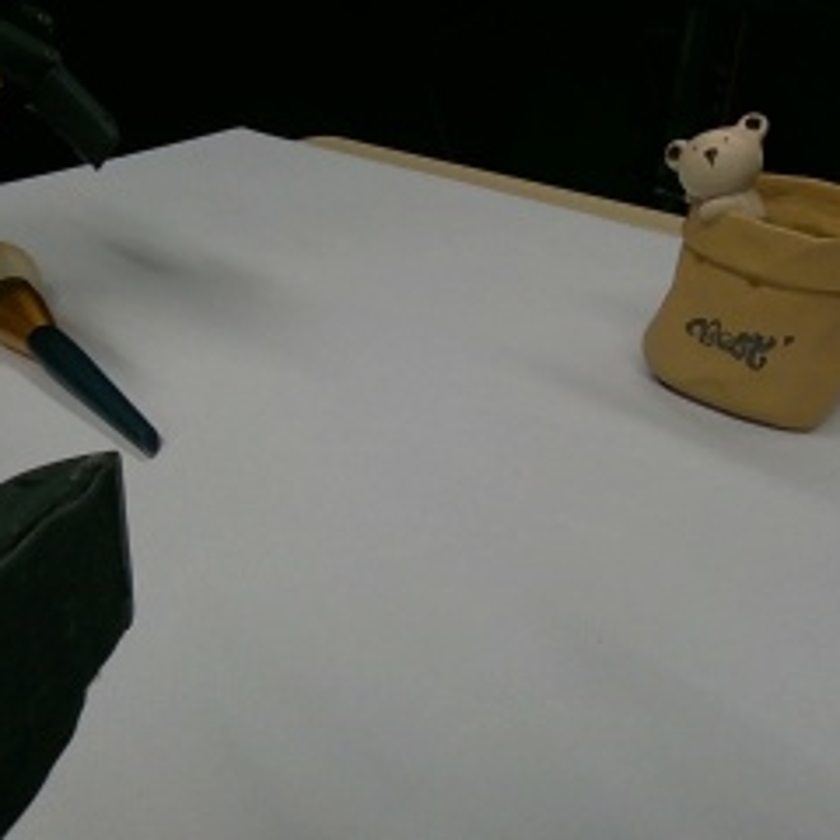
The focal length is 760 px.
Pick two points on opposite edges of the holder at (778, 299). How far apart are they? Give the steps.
Real size ~ 10.1 cm
Opposite edges: (701, 399), (801, 175)
Apparent size = sqrt((801 - 701)**2 + (399 - 175)**2) = 245 px
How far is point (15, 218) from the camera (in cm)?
50.5
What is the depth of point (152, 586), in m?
0.23
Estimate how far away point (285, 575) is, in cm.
23.0
